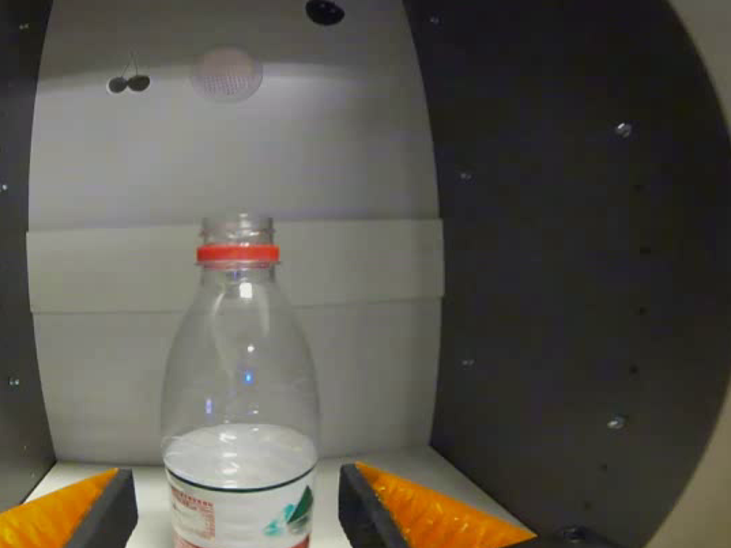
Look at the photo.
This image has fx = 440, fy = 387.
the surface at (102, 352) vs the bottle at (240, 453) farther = the surface at (102, 352)
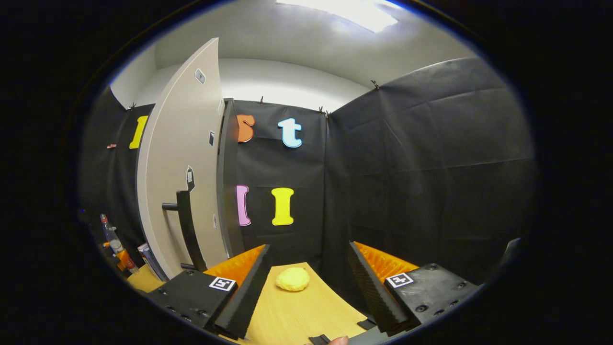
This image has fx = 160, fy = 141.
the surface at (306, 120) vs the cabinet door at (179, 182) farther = the surface at (306, 120)
